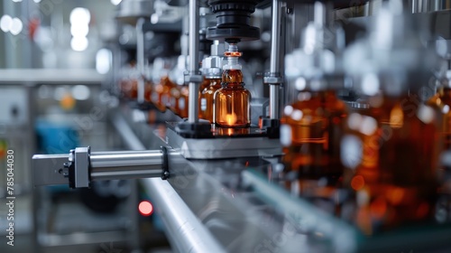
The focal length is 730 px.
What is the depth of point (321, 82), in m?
0.63
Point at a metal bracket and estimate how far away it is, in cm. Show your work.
Position in the image: (81, 166)
Endpoints: (80, 187), (82, 147)
Size in pixels = sqrt((82 - 80)^2 + (187 - 147)^2) = 40 px
Real size: about 4.0 cm
Depth = focal length * real size / size in pixels = 730 * 4.0 / 40 = 73.0 cm
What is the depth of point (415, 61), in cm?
52.0
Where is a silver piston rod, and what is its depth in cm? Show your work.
Position in the image: (97, 165)
Endpoints: (34, 171), (166, 162)
Size in pixels = sqrt((166 - 34)^2 + (171 - 162)^2) = 132 px
Real size: about 13.6 cm
Depth = focal length * real size / size in pixels = 730 * 13.6 / 132 = 75.2 cm
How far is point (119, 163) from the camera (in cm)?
75.0
